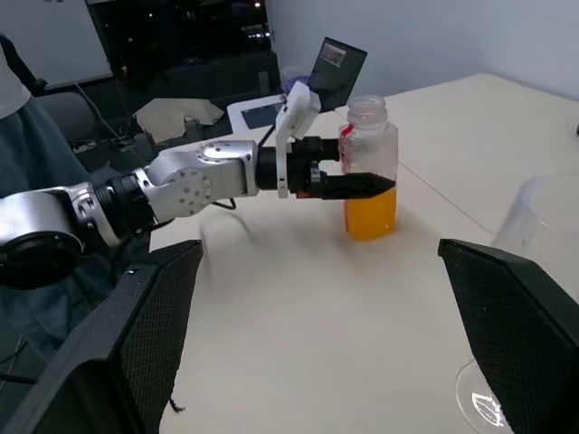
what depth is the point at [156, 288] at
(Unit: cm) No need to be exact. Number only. 7
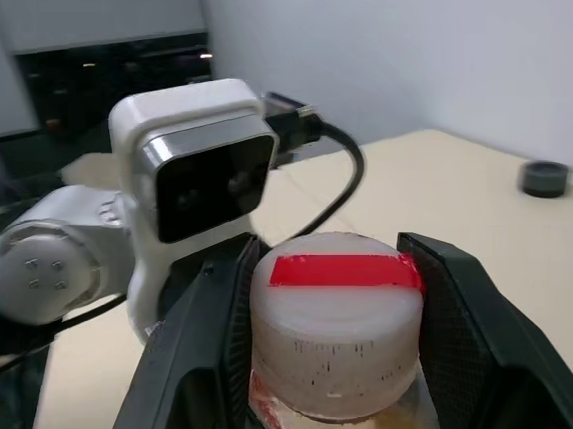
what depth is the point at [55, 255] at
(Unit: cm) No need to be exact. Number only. 18
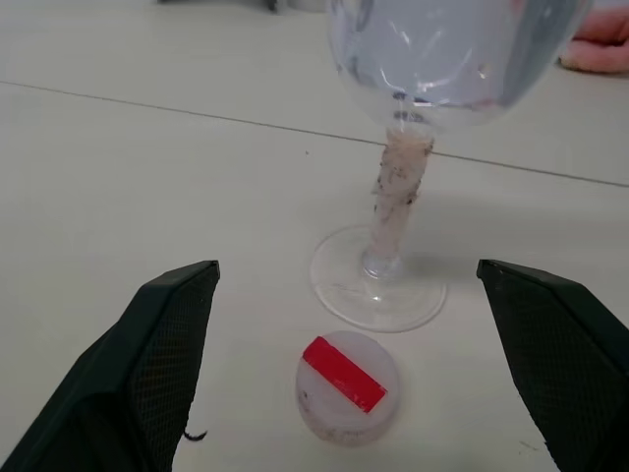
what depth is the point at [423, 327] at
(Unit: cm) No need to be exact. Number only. 18
